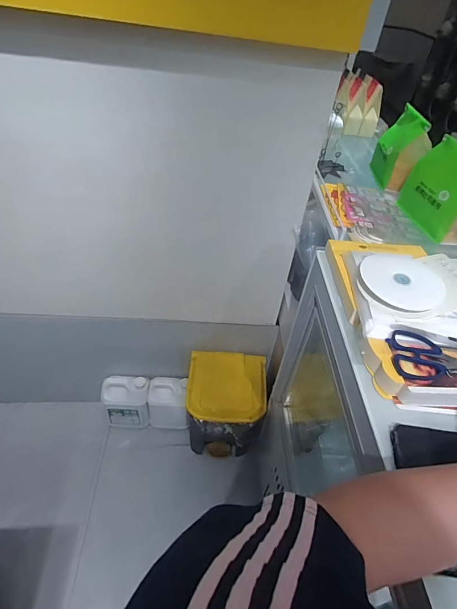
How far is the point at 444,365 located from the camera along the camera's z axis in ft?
1.714

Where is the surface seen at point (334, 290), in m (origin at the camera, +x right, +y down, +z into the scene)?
(0.208, -0.029, 0.692)

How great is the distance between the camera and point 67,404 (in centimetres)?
177.7

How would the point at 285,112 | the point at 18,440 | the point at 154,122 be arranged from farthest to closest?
1. the point at 18,440
2. the point at 154,122
3. the point at 285,112

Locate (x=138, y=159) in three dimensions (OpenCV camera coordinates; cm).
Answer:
(-30.2, -49.5, 120.6)

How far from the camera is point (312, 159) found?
986 mm

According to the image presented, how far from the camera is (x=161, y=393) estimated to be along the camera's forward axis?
1.482 m

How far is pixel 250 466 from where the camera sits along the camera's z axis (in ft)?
4.497

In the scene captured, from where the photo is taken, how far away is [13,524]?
1219mm

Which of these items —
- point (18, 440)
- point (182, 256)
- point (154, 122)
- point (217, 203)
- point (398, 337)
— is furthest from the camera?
point (18, 440)

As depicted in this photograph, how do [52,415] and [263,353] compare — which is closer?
[263,353]

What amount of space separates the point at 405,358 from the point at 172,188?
0.986 metres

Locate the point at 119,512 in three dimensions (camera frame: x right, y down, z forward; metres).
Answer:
(-0.377, 0.722, 1.330)

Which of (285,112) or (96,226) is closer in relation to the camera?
(285,112)

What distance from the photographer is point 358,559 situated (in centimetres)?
31.4

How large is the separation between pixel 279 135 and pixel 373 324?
2.236 feet

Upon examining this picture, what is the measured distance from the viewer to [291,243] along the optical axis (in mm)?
1168

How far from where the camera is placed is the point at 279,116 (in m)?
0.958

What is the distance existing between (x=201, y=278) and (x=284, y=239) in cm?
37.9

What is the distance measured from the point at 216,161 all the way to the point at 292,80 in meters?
0.364

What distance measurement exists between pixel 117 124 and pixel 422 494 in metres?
1.222

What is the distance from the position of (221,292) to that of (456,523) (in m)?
1.123

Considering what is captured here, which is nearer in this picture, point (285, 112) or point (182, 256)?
point (285, 112)
